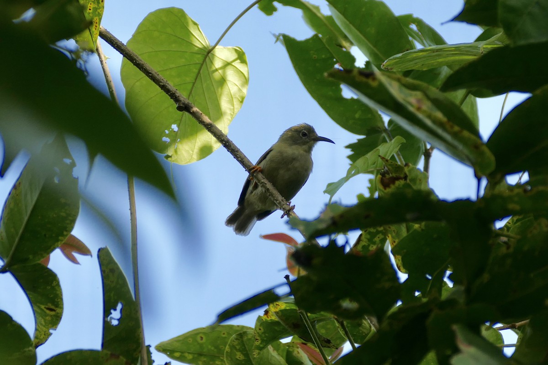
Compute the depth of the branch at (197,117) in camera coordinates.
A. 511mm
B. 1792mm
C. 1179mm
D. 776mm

A

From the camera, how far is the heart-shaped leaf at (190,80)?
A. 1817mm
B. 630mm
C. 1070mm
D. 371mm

B

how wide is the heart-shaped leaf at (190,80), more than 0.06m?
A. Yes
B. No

A

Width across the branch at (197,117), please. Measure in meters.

0.006m

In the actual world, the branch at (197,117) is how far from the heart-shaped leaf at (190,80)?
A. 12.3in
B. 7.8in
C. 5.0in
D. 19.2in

C

